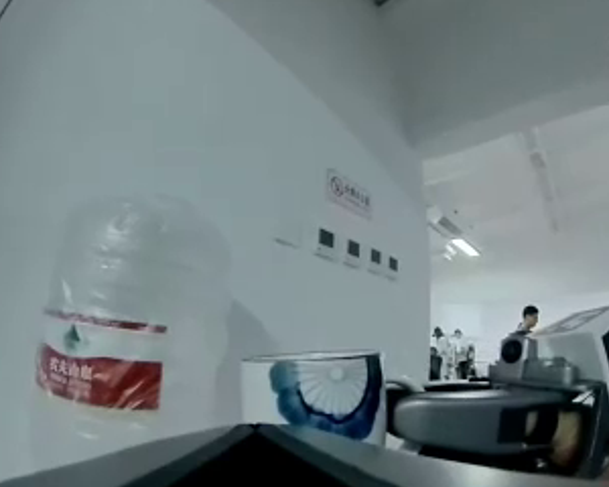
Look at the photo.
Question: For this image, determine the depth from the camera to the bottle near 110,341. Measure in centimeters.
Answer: 29.0 cm

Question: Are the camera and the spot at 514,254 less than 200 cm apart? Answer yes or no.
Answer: no

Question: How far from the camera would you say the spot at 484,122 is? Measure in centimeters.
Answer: 147.7 cm

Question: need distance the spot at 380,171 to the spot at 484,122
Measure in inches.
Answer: 27.8 in

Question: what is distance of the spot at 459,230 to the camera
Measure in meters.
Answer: 4.713 m

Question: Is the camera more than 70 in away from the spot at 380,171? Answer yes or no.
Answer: no

